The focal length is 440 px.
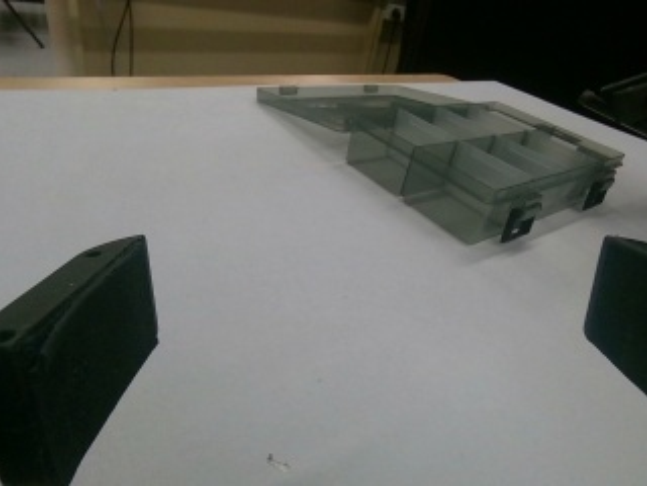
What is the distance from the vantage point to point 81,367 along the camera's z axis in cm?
6.5

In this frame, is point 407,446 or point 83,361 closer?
point 83,361

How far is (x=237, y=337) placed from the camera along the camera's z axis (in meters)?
0.183

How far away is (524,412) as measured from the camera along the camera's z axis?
6.98 inches

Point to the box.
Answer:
(459, 160)

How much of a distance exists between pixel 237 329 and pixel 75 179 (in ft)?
0.501

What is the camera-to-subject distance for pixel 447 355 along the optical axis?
0.196 meters

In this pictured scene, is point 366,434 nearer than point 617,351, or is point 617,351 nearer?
point 617,351

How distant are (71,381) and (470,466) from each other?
0.139 meters

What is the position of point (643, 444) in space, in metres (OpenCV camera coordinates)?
(0.129, 0.081, 0.175)

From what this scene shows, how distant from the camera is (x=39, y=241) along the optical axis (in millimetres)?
210

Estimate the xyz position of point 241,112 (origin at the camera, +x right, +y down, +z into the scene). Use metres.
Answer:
(-0.075, -0.119, 0.401)

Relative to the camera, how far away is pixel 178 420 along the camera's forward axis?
14.9 cm

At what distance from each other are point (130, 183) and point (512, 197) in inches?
9.20

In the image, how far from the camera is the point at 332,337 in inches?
7.61

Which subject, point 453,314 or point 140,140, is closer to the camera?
point 453,314

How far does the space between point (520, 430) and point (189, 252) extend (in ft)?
0.556

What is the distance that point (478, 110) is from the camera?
15.88 inches
